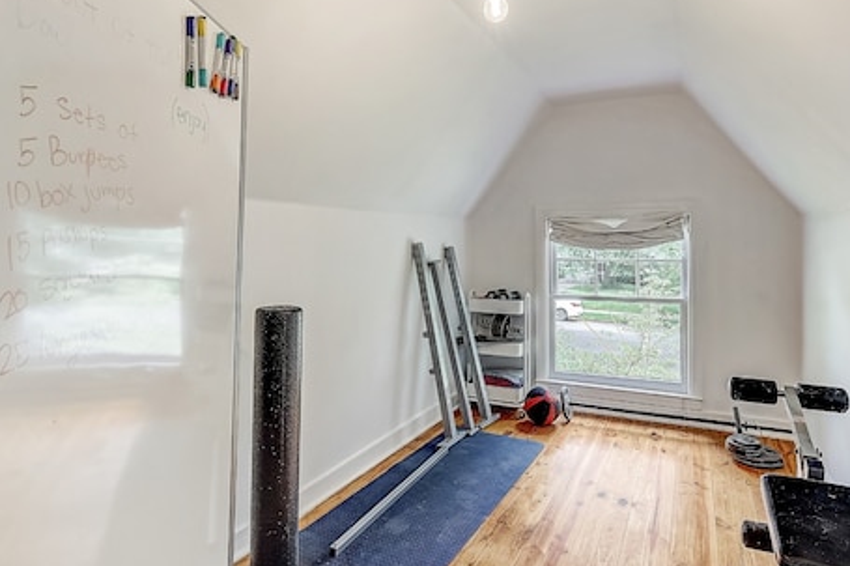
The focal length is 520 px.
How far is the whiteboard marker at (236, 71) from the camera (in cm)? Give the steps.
Edges: (235, 36), (236, 100)
Actual size parallel to the image plane ≈ 19.0 cm
Size in the image = sqrt((236 - 235)^2 + (100 - 36)^2) = 64 px
Distance from the camera = focal length * actual size / size in the image = 520 * 19.0 / 64 = 154.4 cm
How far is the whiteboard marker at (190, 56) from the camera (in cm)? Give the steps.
Edges: (189, 15), (189, 88)
Actual size parallel to the image plane ≈ 18.0 cm
Size in the image = 88 - 15 = 73 px
Distance from the camera = focal length * actual size / size in the image = 520 * 18.0 / 73 = 128.2 cm
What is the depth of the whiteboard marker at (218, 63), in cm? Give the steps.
Edges: (221, 31), (213, 93)
Actual size parallel to the image plane ≈ 16.8 cm
Size in the image = sqrt((221 - 213)^2 + (93 - 31)^2) = 63 px
Distance from the camera = focal length * actual size / size in the image = 520 * 16.8 / 63 = 138.7 cm
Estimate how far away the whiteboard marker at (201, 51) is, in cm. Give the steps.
Edges: (201, 16), (202, 88)
Actual size parallel to the image plane ≈ 18.5 cm
Size in the image = sqrt((202 - 201)^2 + (88 - 16)^2) = 72 px
Distance from the camera = focal length * actual size / size in the image = 520 * 18.5 / 72 = 133.6 cm
